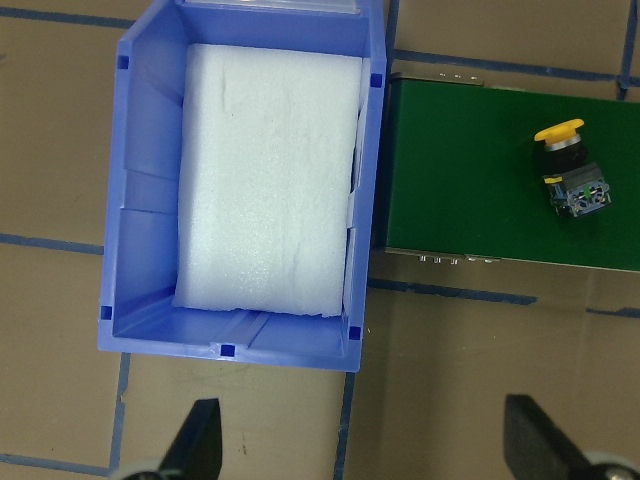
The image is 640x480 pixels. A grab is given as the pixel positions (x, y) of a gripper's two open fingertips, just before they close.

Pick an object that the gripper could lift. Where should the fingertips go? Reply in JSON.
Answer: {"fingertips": [[529, 184], [596, 160]]}

